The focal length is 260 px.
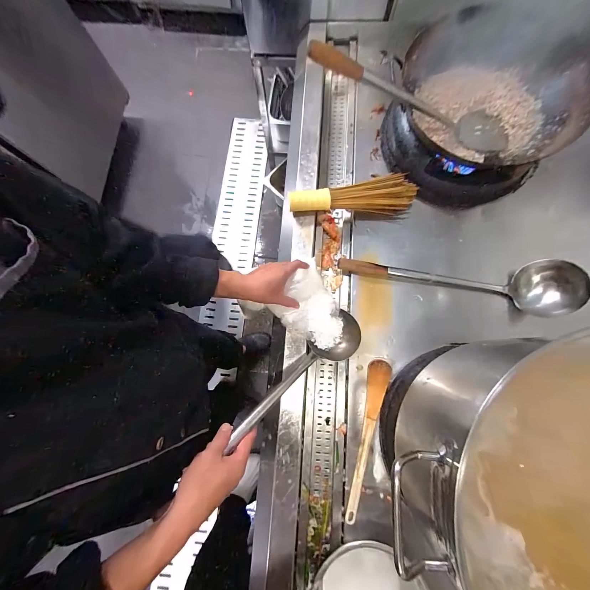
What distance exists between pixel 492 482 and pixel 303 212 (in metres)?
0.588

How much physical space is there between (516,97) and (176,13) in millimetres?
2236

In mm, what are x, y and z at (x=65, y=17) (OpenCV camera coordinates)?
(-958, -1157, 1080)

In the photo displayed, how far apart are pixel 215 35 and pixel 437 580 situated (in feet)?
9.052

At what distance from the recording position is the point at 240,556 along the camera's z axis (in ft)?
2.701

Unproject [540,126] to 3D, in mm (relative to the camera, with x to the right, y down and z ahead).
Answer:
(562, -385, 592)

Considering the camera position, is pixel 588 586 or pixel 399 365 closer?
pixel 588 586

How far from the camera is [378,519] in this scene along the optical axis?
54.0cm

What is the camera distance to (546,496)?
0.307 meters

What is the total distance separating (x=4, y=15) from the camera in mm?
1033

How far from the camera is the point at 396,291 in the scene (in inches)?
24.94

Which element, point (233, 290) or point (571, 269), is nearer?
point (233, 290)

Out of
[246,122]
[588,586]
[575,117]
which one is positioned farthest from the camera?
[246,122]

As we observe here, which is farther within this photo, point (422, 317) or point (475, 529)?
point (422, 317)

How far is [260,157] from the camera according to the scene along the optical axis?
1.573 m

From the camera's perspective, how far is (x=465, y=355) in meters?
0.431

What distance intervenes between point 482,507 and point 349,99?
0.935 metres

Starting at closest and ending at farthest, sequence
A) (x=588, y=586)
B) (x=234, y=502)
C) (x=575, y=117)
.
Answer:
(x=588, y=586), (x=575, y=117), (x=234, y=502)

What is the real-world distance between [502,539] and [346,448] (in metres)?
0.309

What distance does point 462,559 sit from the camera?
0.287m

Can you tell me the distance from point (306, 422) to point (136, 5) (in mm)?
2720

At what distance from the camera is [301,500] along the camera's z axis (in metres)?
0.562

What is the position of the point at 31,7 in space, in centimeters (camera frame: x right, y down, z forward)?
(-104.7, -114.3, 102.7)
